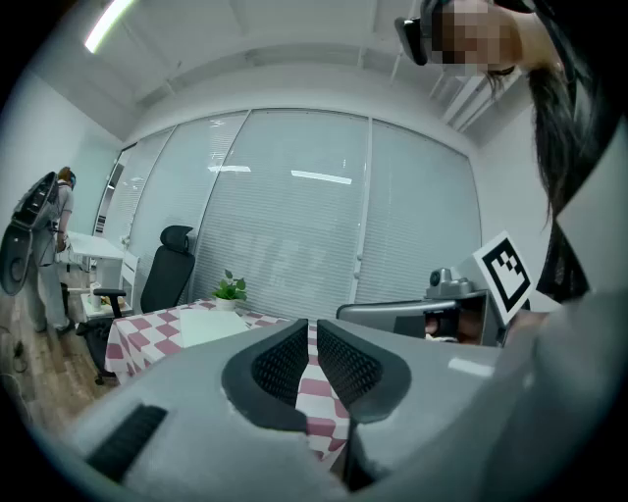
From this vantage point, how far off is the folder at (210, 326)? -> 41.4 centimetres
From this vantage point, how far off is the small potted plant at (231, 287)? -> 68.0 centimetres
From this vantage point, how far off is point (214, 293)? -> 63.2 centimetres
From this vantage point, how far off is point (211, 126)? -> 104.7 centimetres
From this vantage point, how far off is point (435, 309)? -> 9.5 centimetres
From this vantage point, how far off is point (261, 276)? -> 86.7 centimetres
